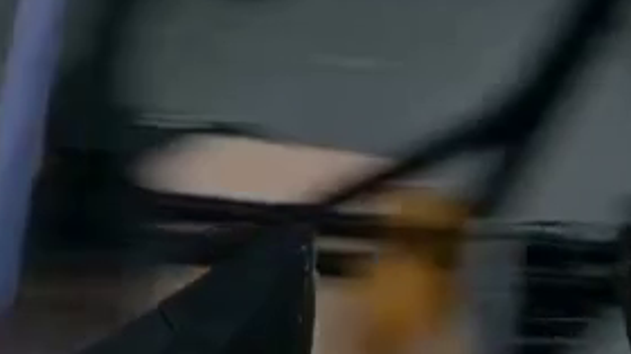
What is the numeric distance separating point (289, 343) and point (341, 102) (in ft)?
7.655

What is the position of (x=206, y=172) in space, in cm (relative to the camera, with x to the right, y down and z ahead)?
(-11.1, -0.6, 79.0)

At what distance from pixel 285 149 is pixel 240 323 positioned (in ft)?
2.529

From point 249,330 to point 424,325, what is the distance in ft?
1.960

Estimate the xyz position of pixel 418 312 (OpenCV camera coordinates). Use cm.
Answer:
(9.2, 11.9, 64.3)

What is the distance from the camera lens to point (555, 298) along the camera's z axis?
2.449ft

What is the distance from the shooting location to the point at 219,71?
2.392 m

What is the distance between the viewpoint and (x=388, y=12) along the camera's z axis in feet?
9.573

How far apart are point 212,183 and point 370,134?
61.91 inches

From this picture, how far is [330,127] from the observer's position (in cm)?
230.3

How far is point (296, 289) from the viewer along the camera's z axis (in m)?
0.092

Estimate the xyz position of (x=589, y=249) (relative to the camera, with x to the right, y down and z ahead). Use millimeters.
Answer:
(309, 82, 795)

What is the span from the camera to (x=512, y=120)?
621mm

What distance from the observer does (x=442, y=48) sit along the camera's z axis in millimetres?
2812

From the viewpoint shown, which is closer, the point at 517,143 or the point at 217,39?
the point at 517,143

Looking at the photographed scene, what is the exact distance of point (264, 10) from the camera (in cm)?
271.7

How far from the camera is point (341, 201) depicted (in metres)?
0.737

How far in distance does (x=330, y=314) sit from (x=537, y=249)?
0.244 m

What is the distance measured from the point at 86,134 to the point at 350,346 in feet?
0.956
